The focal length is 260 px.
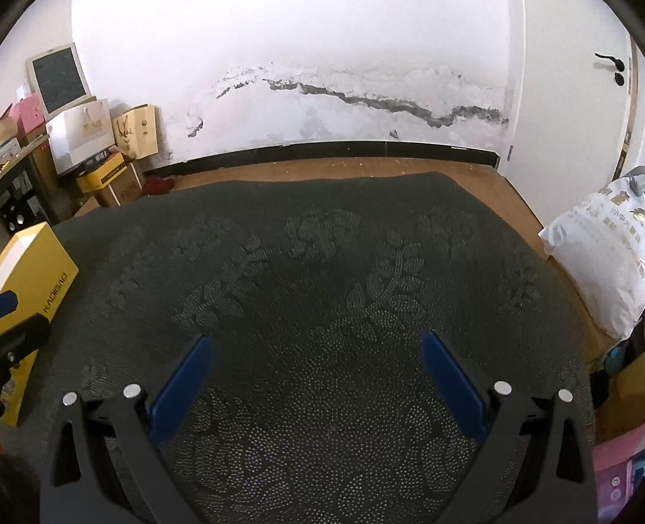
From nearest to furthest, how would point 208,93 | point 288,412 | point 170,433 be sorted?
point 170,433
point 288,412
point 208,93

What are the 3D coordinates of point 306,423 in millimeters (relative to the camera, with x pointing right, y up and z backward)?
(-11, -115, -158)

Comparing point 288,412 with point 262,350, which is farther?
point 262,350

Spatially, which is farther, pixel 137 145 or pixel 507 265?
pixel 137 145

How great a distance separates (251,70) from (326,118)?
520mm

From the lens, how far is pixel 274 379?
0.603 ft

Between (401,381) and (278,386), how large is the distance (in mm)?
94

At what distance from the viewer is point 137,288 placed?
0.257m

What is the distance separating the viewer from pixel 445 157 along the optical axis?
141.5 cm

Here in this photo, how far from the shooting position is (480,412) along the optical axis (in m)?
0.060

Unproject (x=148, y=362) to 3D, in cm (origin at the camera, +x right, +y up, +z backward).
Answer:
(-16.3, -9.5, -19.0)

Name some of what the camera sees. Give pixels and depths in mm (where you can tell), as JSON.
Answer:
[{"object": "dark handle", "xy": [619, 65]}, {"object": "long dark crack", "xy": [385, 104], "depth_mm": 1231}, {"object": "white printed bag", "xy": [603, 257]}, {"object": "white wall", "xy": [318, 51], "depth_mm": 1029}]

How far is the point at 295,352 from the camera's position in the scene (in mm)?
200

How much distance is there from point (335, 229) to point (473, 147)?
1568 mm

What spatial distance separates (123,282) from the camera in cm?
26.4

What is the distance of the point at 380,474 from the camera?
127 millimetres

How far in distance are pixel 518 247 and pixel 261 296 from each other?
322mm

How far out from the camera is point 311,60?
106.8 cm
